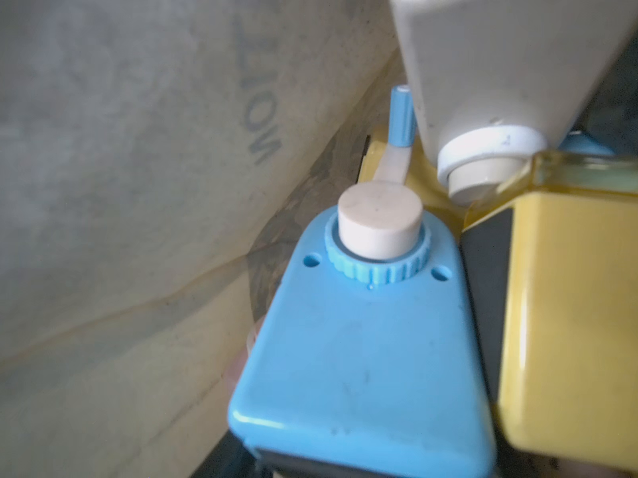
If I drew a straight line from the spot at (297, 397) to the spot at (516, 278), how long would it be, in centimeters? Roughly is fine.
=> Somewhere around 6 cm.
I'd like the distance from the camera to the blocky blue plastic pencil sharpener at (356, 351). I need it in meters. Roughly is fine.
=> 0.07 m or so.
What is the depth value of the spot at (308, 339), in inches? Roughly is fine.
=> 3 in or so.
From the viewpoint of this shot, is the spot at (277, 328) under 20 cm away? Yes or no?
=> yes
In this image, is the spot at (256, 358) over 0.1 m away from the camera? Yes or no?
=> no
